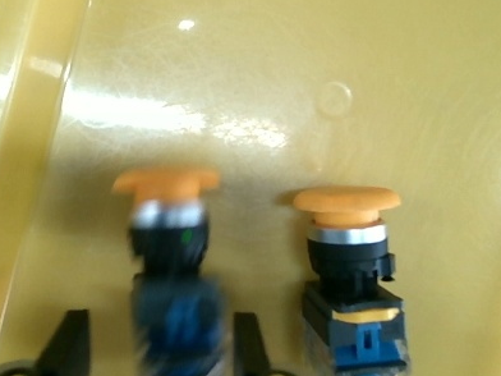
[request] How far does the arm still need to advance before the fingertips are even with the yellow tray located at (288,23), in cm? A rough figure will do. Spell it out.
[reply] five centimetres
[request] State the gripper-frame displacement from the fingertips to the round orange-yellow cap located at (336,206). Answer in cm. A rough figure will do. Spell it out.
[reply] right by six centimetres, then up by four centimetres, then forward by two centimetres
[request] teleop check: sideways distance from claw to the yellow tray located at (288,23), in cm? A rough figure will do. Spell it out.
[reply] right by five centimetres
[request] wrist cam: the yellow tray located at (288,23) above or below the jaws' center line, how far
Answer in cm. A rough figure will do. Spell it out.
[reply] up by eleven centimetres
